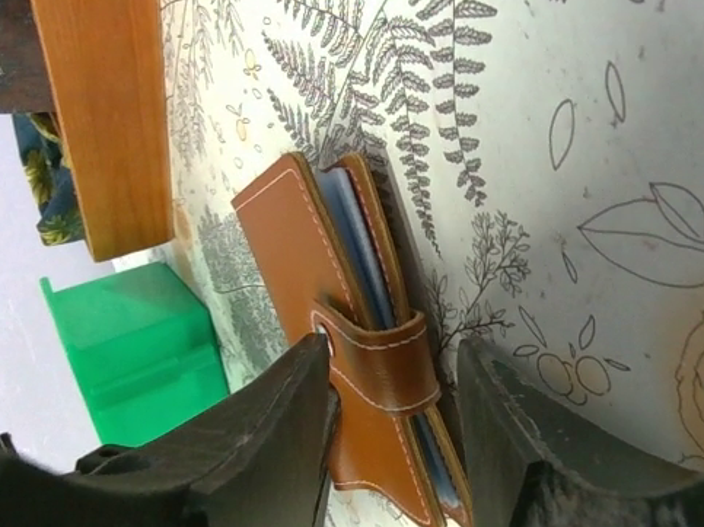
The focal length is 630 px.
Query: How far does the spot at pixel (532, 219) lie from the point of view of this shot?
(A) 218mm (B) 119mm
Result: B
Query: How far apart are the spot at pixel (532, 219) and the spot at pixel (392, 303) in real space, point to point?
(A) 162mm (B) 54mm (C) 112mm (D) 78mm
Result: B
Query: How far off is the spot at pixel (325, 348) from whoever took this picture?
(A) 43mm (B) 77mm (C) 138mm
Result: C
